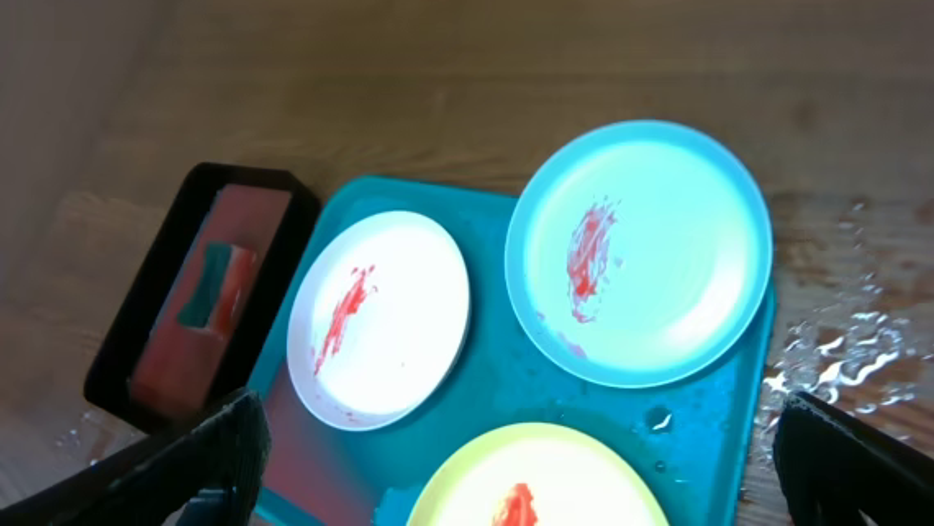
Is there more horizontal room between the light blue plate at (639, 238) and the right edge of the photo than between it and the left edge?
no
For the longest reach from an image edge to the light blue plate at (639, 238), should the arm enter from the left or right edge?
left
